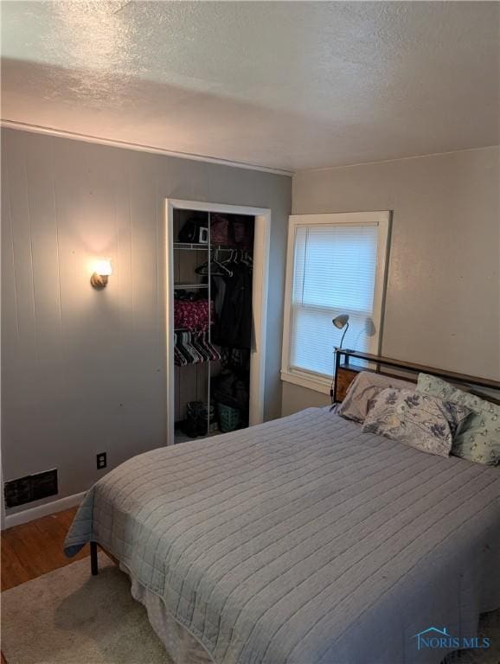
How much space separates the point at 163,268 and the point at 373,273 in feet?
5.25

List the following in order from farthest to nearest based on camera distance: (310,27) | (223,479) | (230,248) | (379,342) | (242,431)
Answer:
1. (230,248)
2. (379,342)
3. (242,431)
4. (223,479)
5. (310,27)

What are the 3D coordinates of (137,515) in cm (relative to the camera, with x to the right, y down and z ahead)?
(-52, 85, 213)

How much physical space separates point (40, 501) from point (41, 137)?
230 centimetres

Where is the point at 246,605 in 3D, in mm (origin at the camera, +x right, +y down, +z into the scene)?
(-10, 946, 1599)

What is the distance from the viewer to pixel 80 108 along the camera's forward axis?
2287 mm

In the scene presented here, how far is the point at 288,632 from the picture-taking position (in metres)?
1.49

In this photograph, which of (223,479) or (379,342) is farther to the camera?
(379,342)

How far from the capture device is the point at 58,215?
2898mm

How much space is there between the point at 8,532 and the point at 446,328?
10.3ft

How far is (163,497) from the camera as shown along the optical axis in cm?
217

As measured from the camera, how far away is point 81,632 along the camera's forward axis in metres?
2.16

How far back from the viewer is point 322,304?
13.1 feet

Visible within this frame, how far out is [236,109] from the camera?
7.12ft

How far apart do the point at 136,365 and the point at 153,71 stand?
2130 millimetres

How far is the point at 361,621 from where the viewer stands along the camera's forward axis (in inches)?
60.7

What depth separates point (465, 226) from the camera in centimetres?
301

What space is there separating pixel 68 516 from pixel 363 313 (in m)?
2.59

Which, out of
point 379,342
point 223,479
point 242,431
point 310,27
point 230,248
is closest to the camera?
point 310,27

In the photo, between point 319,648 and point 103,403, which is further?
point 103,403

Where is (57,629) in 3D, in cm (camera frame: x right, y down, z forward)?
(-90, 140, 217)

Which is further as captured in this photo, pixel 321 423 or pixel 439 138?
pixel 321 423

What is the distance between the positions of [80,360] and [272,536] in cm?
184
